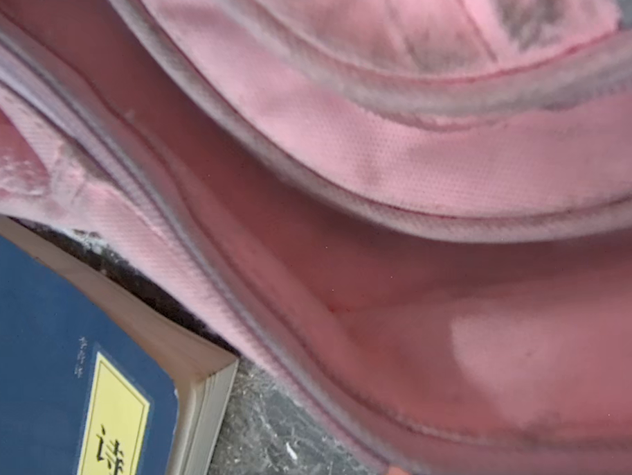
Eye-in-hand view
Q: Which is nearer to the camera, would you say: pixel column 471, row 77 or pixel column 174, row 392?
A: pixel column 471, row 77
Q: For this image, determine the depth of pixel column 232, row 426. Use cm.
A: 18.4
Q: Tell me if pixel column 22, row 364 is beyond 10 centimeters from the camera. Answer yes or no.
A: Yes
